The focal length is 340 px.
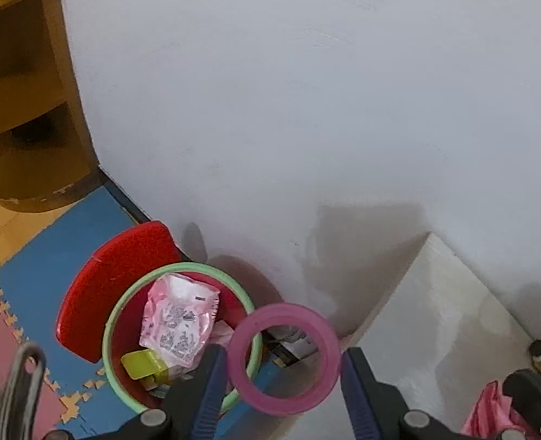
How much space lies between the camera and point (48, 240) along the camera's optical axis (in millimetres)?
1010

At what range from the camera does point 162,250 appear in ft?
2.035

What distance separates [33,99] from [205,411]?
103.0 cm

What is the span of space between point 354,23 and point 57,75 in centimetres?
81.3

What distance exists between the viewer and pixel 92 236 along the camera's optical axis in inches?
41.28

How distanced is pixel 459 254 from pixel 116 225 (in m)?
1.064

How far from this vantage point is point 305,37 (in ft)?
0.932

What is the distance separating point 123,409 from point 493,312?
965 millimetres

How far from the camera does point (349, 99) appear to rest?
11.77 inches

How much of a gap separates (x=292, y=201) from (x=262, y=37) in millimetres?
225

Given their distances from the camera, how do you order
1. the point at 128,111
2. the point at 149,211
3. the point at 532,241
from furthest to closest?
the point at 149,211 → the point at 128,111 → the point at 532,241

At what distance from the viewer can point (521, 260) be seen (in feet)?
0.842

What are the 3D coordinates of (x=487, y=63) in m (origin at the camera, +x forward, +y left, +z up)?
(0.189, -0.155, 0.121)

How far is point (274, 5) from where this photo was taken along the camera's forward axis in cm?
28.0

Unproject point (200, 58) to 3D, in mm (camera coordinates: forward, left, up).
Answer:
(397, 92, 213)

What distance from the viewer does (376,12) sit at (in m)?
0.225

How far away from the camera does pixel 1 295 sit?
2.872 ft

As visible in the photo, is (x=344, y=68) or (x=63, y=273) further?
(x=63, y=273)

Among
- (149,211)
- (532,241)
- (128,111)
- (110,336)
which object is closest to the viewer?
(532,241)

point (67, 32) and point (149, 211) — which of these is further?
point (149, 211)

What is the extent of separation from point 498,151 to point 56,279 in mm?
1183

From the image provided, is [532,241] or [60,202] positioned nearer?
[532,241]

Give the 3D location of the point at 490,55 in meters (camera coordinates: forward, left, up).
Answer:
(0.184, -0.154, 0.127)
